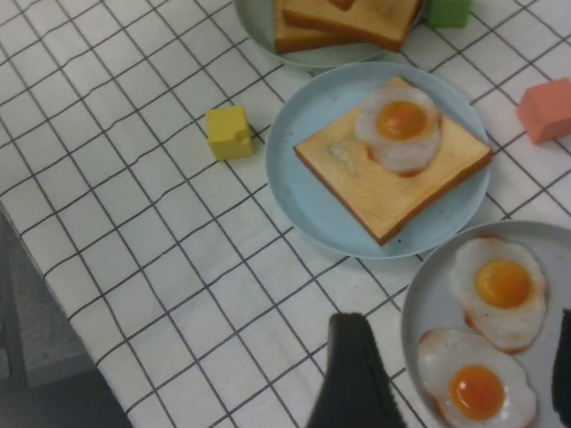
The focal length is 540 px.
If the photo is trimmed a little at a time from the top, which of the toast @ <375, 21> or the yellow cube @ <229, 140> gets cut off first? The toast.
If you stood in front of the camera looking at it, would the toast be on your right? No.
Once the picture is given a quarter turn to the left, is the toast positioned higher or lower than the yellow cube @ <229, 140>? Higher.
